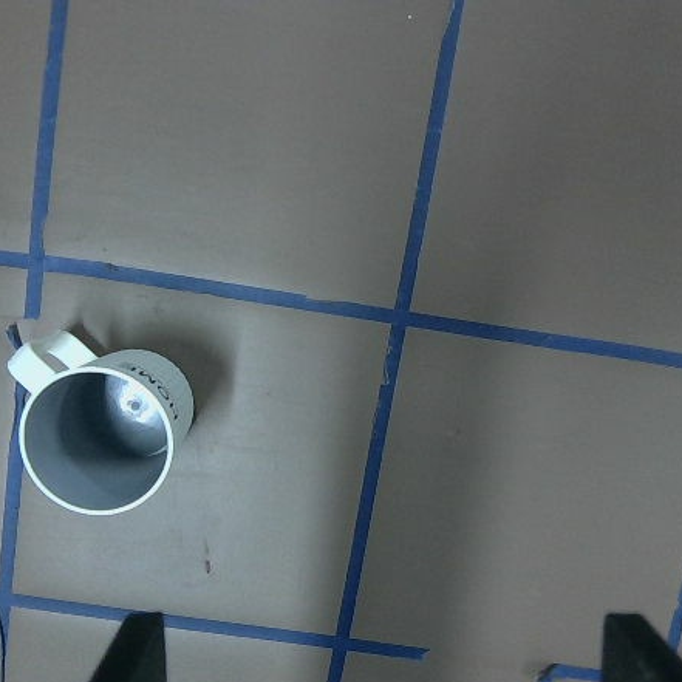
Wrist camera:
how far do the fingers have to go forward to get to the cup at pixel (x=104, y=424)
Options: 324 millimeters | 965 millimeters | 559 millimeters
324 millimeters
Would you say the cup at pixel (x=104, y=424) is left or right of the gripper?
Options: left | right
left
